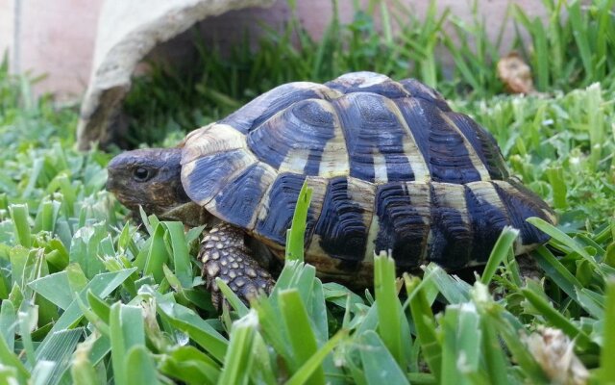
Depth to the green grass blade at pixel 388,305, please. Around 10.1 inches.
